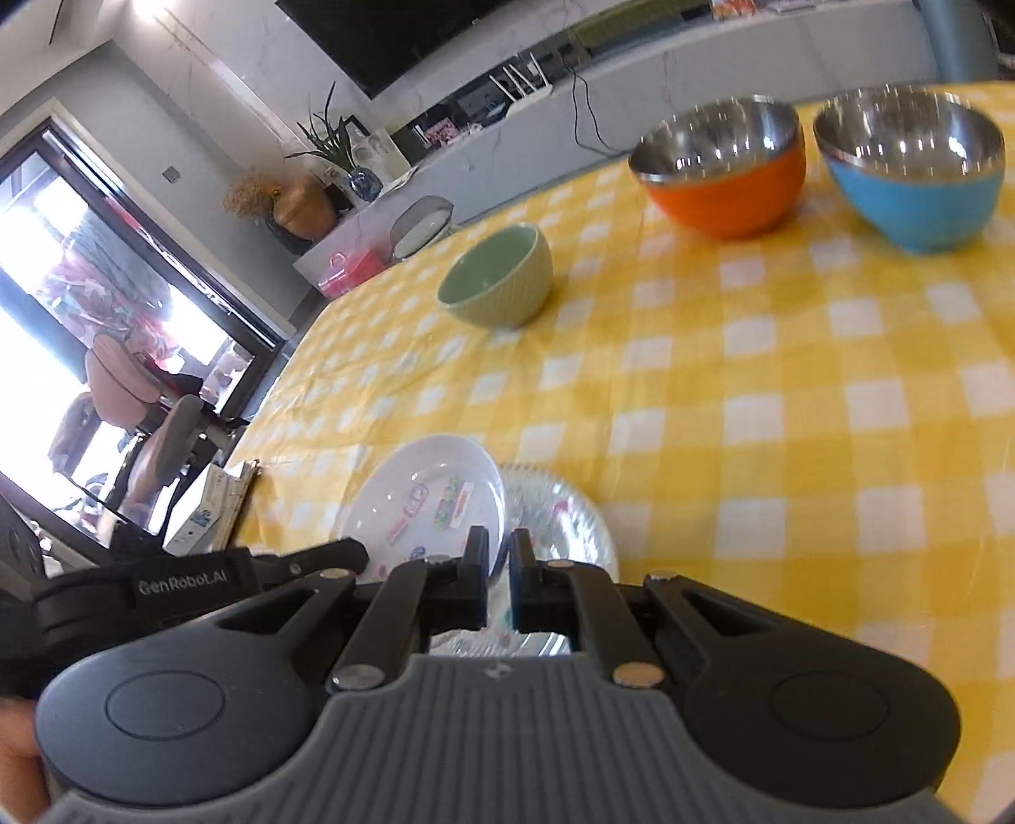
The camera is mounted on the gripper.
Please work out how wide the green bowl is. (in millimetres) Roughly is fine. -> Measured across, the green bowl comes to 82 mm.
Would you say the patterned plate or the green bowl is farther from the camera? -> When the patterned plate and the green bowl are compared by camera distance, the farther is the green bowl.
